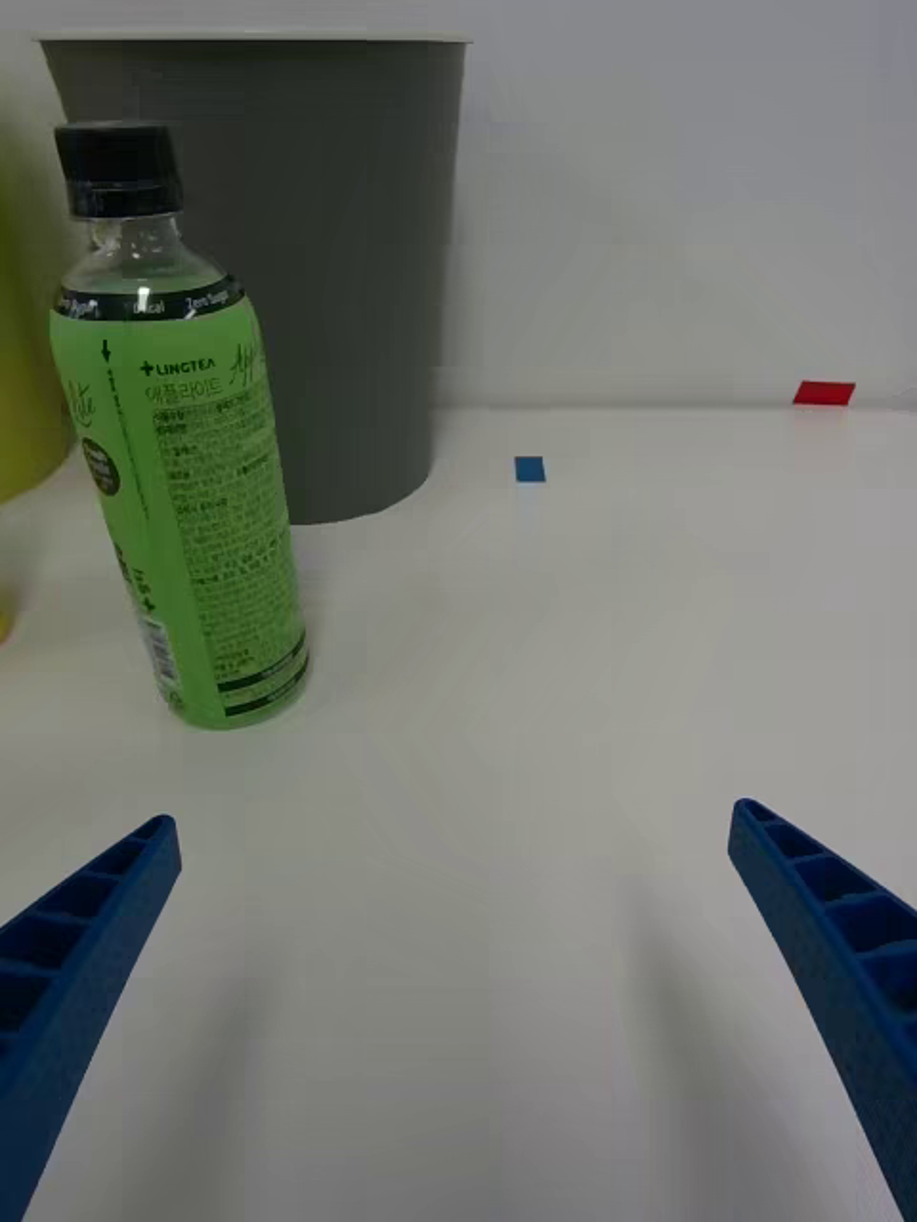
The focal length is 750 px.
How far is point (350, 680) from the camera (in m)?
0.331
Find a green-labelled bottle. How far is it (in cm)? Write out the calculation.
Position in the image: (176, 430)
Opposite edges: (93, 124), (265, 717)
Size in pixels = √((265 - 93)² + (717 - 124)²) = 617 px
True size ≈ 20.5 cm
Depth = focal length · true size / size in pixels = 750 · 20.5 / 617 = 24.9 cm
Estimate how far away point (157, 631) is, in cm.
27.7
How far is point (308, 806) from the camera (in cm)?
27.6
